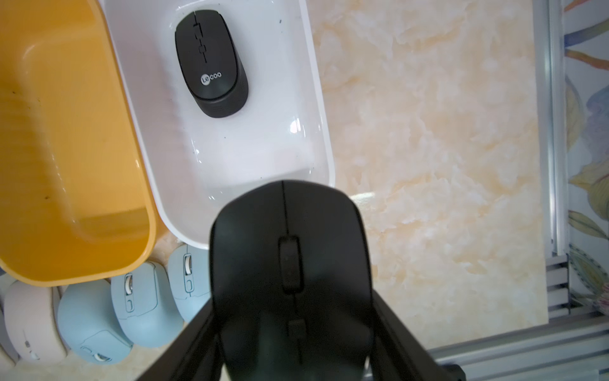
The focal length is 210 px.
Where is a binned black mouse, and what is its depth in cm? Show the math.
Location: (210, 63)
Edges: (182, 74), (236, 53)
Apparent size = sqrt((236 - 182)^2 + (74 - 53)^2) = 58 px
True size ≈ 5.6 cm
Distance = focal length * true size / apparent size = 210 * 5.6 / 58 = 20.3 cm
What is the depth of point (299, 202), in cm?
7.4
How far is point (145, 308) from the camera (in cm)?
24.0
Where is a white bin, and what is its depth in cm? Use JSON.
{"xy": [247, 158], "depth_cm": 24.6}
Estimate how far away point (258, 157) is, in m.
0.246
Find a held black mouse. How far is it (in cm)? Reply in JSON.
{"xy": [290, 257], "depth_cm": 7.1}
